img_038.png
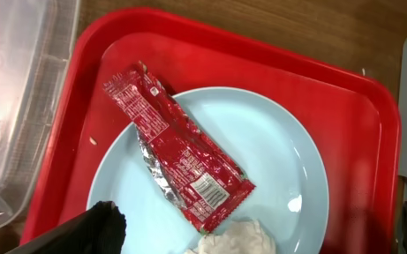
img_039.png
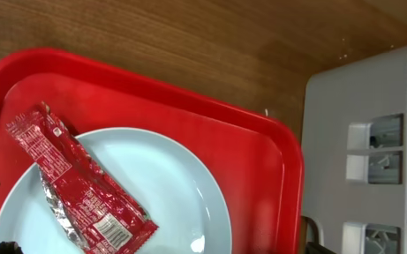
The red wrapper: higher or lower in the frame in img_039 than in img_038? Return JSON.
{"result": "lower"}
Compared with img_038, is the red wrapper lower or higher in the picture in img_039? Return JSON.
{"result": "lower"}
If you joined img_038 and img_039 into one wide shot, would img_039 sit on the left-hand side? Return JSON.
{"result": "no"}
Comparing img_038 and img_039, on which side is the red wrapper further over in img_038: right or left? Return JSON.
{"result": "right"}
